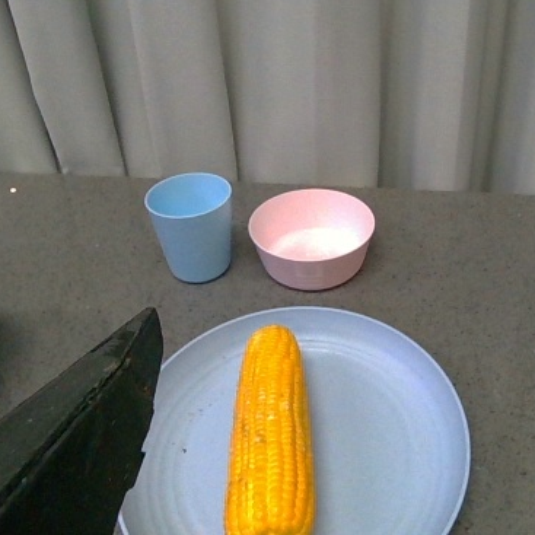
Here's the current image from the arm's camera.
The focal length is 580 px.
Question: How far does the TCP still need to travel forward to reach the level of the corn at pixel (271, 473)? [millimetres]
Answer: 125

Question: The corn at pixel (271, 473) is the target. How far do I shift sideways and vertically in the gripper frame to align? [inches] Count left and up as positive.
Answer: [1.9, -9.0]

